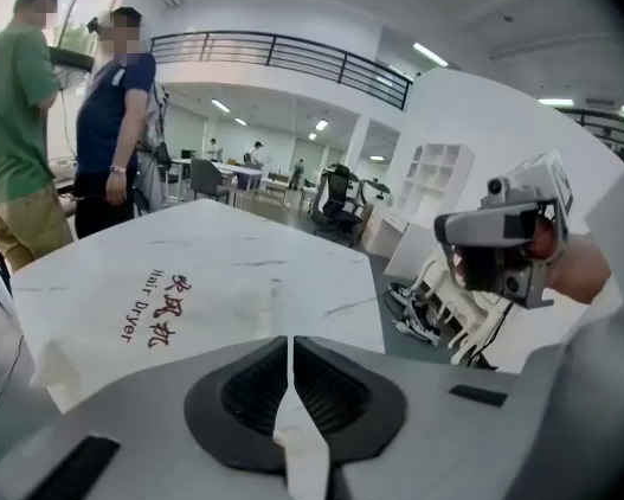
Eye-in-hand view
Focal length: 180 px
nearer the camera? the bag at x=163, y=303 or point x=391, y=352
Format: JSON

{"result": "bag at x=163, y=303"}

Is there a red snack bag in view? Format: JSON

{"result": false}

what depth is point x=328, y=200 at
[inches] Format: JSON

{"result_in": 106.0}

